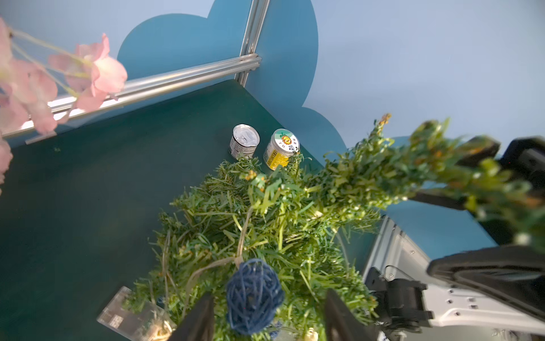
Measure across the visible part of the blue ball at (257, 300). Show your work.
True size ~ 2.6 cm
Edge pixels: (227, 283), (276, 311)
Apparent size = sqrt((276 - 227)**2 + (311 - 283)**2) = 56 px
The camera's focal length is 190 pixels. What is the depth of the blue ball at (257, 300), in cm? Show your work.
Distance = focal length * true size / apparent size = 190 * 2.6 / 56 = 8.8 cm
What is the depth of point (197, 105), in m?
0.561
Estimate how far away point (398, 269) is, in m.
0.586
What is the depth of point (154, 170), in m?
0.428
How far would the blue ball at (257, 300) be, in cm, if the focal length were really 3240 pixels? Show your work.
Distance = focal length * true size / apparent size = 3240 * 2.6 / 56 = 150.4 cm
